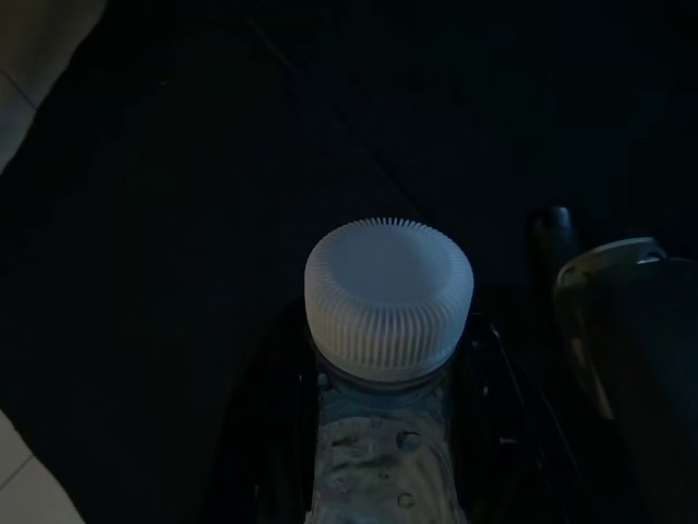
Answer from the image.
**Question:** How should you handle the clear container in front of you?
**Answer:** Hold it gently but securely so that its thin, clear sides don't get crushed.

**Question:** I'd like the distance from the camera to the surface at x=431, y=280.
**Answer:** 70 millimeters

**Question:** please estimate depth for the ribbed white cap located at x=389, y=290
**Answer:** 69 millimeters

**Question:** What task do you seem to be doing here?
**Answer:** Handling a capped clear bottle

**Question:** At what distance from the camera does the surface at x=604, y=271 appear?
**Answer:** 227 millimeters

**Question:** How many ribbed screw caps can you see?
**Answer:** Just one

